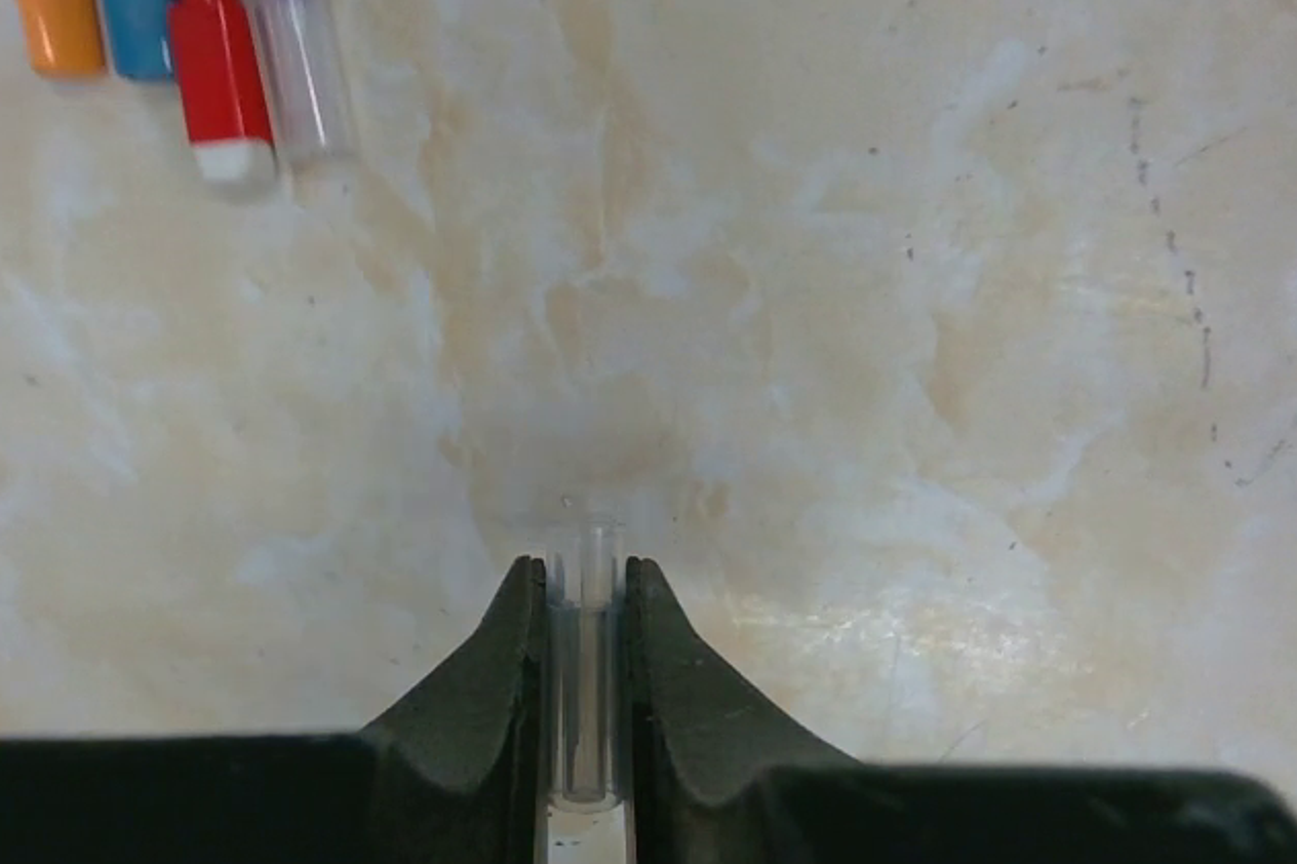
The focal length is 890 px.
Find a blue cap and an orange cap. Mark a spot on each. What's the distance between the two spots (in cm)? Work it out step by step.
Blue cap: pixel (132, 25), depth ≈ 15.7 cm
Orange cap: pixel (54, 21), depth ≈ 16.3 cm
Gap across the image ≈ 1.8 cm
Depth gap = 16.3 − 15.7 = 0.6 cm
Distance = √(gap across the image² + depth gap²) = √(1.8² + 0.6²) = 1.9 cm
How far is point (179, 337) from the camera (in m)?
0.19
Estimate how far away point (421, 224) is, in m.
0.17
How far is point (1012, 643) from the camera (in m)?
0.17
